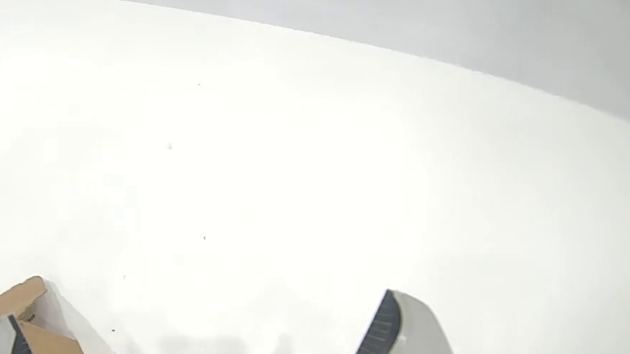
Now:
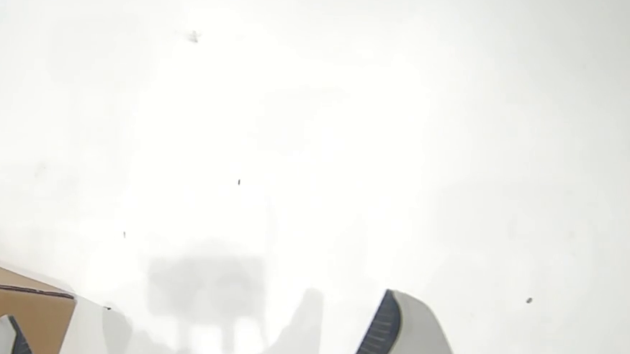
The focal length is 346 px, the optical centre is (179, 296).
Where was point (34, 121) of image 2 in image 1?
[54, 202]
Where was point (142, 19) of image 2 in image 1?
[130, 136]
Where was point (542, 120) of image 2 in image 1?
[399, 186]
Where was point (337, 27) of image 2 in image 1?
[258, 138]
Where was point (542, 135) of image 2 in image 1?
[399, 196]
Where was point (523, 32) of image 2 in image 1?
[382, 131]
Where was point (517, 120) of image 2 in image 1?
[381, 188]
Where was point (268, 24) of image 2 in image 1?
[214, 138]
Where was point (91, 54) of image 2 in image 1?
[95, 158]
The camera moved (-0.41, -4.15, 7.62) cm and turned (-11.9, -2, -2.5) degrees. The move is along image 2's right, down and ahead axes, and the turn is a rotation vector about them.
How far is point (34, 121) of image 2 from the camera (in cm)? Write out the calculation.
In image 1: (54, 202)
Lens distortion: too large to triangulate
Depth by eye ≈ 23.3 cm
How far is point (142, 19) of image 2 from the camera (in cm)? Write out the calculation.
In image 1: (130, 136)
Lens distortion: too large to triangulate
Depth by eye ≈ 22.6 cm
